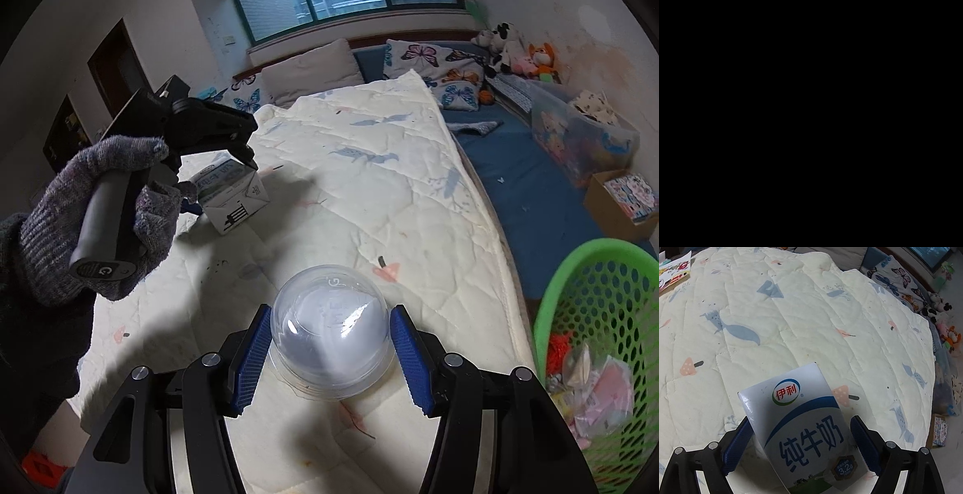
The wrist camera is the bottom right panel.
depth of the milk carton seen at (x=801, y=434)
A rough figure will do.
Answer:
82 mm.
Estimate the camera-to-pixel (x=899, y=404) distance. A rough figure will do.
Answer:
173 mm.
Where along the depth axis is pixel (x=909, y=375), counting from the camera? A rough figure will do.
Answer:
205 mm.
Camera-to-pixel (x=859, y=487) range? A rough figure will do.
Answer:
113 mm.
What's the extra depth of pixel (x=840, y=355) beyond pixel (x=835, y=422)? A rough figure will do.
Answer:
76 mm.
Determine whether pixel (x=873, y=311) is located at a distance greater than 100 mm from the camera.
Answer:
Yep.
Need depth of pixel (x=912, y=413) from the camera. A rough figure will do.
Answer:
178 mm.
